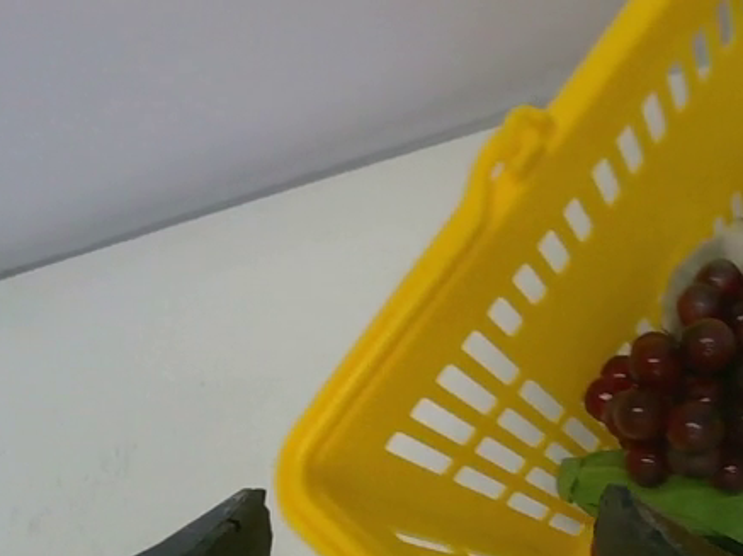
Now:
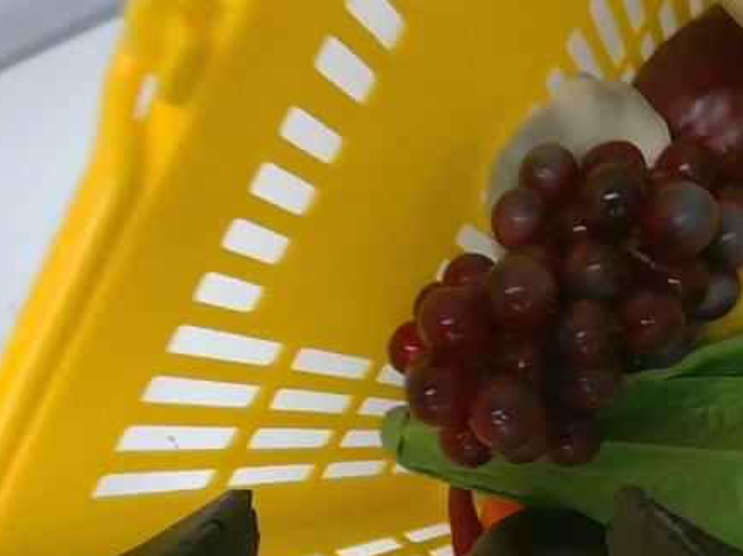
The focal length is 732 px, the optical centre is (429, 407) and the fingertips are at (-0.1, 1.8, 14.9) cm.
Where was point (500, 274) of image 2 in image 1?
[694, 330]
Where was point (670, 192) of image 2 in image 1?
out of view
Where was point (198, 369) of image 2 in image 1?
[470, 369]
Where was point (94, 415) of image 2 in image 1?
[408, 383]
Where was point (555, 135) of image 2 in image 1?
[722, 257]
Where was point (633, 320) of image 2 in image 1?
out of view
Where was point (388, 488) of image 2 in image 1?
[544, 535]
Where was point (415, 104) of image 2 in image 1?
[636, 217]
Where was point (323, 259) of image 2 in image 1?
[560, 312]
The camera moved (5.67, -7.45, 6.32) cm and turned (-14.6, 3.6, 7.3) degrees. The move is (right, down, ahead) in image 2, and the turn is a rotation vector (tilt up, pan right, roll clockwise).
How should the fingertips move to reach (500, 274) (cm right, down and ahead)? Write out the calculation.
In image 1: (694, 330)
Lens distortion: small
With the camera's turn undone = (694, 330) rotated by (14.6, -3.6, -7.3) degrees = (634, 103)
Parallax in y = 103 − 274 = -171 px
Pixels from centre = 103 − 407 = -304 px
Depth = (focal length × move down − pixels from centre × move ahead) ÷ parallax = (732 × (-7.45) − (-304) × 6.32) ÷ (-171) = (-5453.4 − (-1921.28)) ÷ (-171) = -3532.12 ÷ (-171) = 20.7 cm
Right of the camera = (x − centre x) × depth ÷ focal length = (500 − 429) × 20.7 ÷ 732 = 2.0 cm
Down from the camera = (y − centre y) × depth ÷ focal length = (274 − 407) × 20.7 ÷ 732 = -3.8 cm
Offset = (right, down, depth) − fingertips = (2.0, -3.8, 20.7) − (-0.1, 1.8, 14.9) = (2.1, -5.6, 5.8) cm
Would closing now pinch that exact spot? no
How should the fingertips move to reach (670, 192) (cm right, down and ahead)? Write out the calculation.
In image 1: out of view, so can't triangulate
Estimated depth ≈ 20.7 cm
Right of the camera = (x − centre x) × depth ÷ focal length = (670 − 429) × 20.7 ÷ 732 = 6.8 cm
Down from the camera = (y − centre y) × depth ÷ focal length = (192 − 407) × 20.7 ÷ 732 = -6.1 cm
Offset = (right, down, depth) − fingertips = (6.8, -6.1, 20.7) − (-0.1, 1.8, 14.9) = (6.9, -7.9, 5.8) cm
Would closing now pinch that exact spot? no
